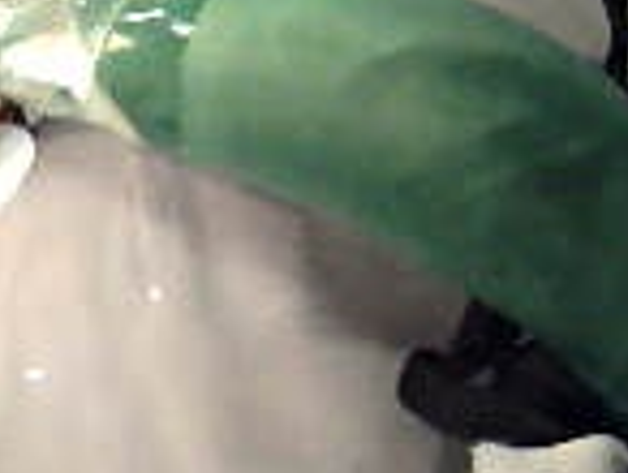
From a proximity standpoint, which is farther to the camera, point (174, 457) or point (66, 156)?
point (66, 156)

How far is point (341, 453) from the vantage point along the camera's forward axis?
6.9cm

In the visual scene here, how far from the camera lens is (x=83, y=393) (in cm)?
8.8

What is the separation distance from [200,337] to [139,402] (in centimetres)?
3.2

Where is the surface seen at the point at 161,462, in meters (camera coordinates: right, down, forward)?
(-0.040, 0.067, 0.077)

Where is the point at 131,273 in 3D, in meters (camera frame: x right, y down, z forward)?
(-0.055, 0.010, 0.091)

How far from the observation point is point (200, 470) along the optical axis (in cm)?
7.4

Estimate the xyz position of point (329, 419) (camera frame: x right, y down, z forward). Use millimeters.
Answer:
(6, 40, 71)

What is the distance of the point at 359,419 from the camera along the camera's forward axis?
0.07 m

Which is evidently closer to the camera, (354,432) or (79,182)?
(354,432)

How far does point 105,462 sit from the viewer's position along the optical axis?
0.08 meters

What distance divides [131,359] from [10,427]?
0.348ft

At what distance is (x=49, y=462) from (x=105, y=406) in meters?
0.06

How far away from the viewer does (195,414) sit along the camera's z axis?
0.08 metres

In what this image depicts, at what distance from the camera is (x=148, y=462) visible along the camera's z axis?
0.255ft

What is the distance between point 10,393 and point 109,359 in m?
0.08

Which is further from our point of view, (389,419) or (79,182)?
(79,182)

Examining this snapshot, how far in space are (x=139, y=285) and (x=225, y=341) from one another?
0.111 feet

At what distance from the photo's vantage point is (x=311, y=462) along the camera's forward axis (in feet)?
0.23

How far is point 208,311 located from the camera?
3.23 inches
